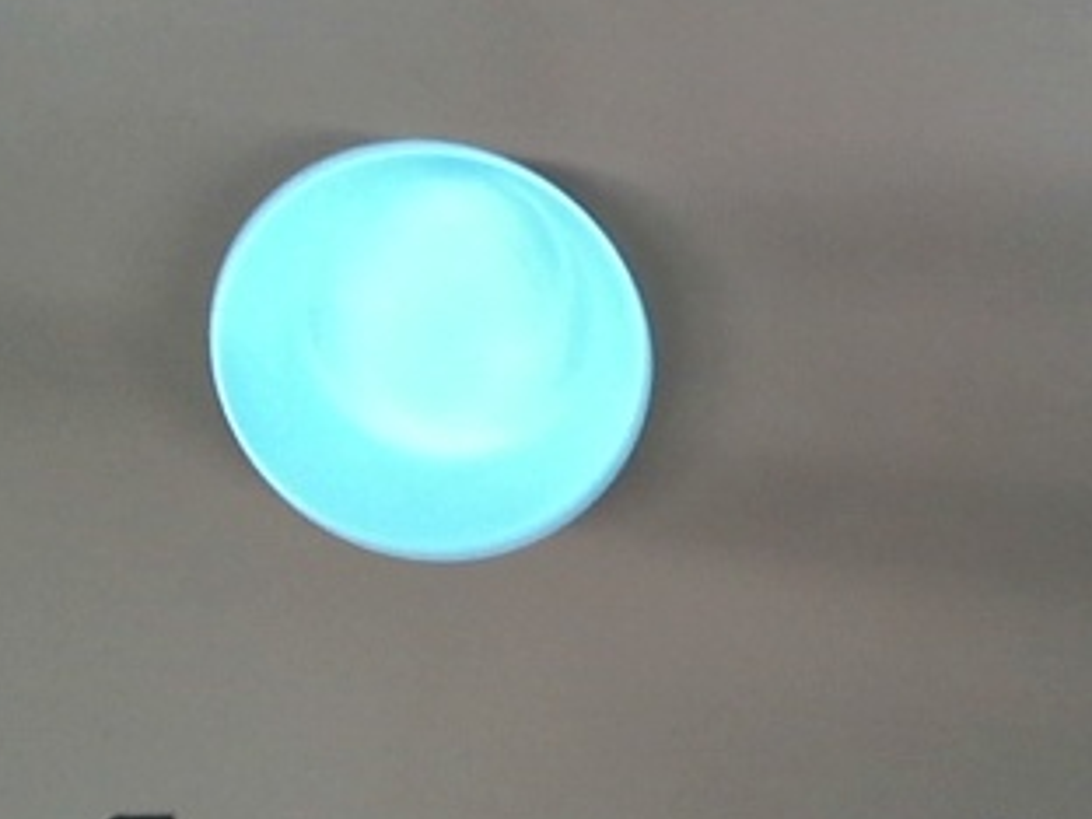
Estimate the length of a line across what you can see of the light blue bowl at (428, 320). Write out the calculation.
Physical size ≈ 12.1 cm
Opposite edges: (211, 350), (649, 350)
Size in the image = 649 - 211 = 438 px
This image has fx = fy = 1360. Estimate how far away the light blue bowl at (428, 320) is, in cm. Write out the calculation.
Depth = focal length * physical size / size in the image = 1360 * 12.1 / 438 = 37.6 cm
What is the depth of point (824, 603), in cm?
44.4
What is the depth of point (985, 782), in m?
0.466
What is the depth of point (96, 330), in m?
0.408
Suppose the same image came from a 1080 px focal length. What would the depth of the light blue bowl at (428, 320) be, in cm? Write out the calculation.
Depth = focal length * physical size / size in the image = 1080 * 12.1 / 438 = 29.8 cm
